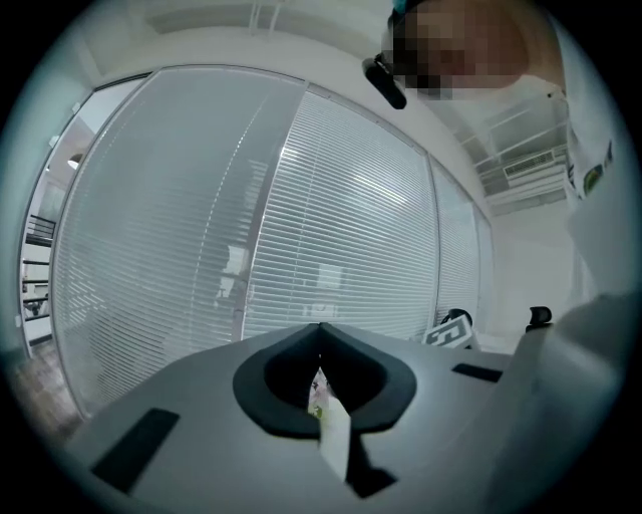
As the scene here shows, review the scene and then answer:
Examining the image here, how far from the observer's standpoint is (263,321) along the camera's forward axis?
0.468m

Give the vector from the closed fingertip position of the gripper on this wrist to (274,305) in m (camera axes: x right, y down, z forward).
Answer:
(-0.166, 0.119, 0.378)

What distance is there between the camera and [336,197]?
621 mm

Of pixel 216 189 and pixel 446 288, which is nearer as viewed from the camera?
pixel 216 189

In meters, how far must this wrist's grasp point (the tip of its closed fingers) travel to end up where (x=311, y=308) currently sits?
0.451

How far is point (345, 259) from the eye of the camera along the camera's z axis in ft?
1.987

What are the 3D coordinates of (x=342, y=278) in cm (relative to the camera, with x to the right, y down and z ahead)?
(8.6, 9.3, 59.3)

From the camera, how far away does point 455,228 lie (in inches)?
40.51

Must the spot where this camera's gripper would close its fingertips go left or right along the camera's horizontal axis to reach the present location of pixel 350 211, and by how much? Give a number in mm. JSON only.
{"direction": "right", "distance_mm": 121}

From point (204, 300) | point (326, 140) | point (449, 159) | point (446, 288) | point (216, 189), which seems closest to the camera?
point (204, 300)

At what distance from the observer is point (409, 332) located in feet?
2.350

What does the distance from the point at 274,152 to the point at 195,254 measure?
491 millimetres

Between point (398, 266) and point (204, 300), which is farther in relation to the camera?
point (398, 266)

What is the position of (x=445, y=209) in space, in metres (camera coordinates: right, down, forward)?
(1.001, -0.368, 0.984)

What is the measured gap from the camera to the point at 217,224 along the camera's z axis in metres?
0.439

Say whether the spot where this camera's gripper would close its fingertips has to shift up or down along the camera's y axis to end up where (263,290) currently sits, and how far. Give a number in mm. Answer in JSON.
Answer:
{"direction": "down", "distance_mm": 65}

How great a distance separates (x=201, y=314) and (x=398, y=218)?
0.956 m

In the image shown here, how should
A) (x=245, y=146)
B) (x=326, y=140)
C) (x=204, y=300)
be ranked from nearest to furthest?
(x=204, y=300), (x=245, y=146), (x=326, y=140)

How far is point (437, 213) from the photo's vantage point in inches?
36.29

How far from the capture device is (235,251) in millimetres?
455

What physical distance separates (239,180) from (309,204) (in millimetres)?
278

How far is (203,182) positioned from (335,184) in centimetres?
52.3

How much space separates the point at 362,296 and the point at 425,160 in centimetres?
123.2

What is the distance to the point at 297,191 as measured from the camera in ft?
1.835

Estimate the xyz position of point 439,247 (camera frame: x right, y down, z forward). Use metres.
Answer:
(0.820, -0.053, 0.888)

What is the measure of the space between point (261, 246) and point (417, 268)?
80.8 centimetres

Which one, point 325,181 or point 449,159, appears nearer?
point 325,181
